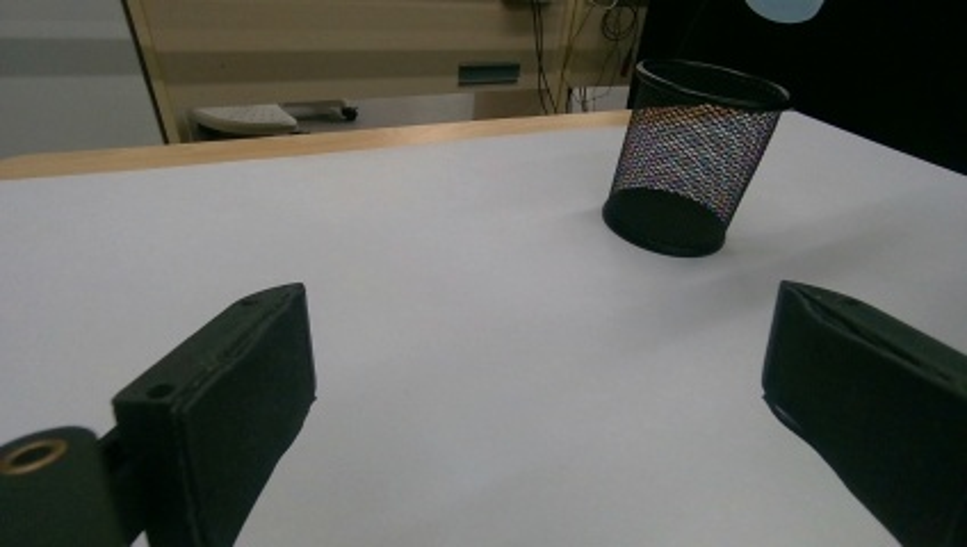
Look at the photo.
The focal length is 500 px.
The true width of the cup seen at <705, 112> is 7 cm.
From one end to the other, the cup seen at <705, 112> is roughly 12 cm.
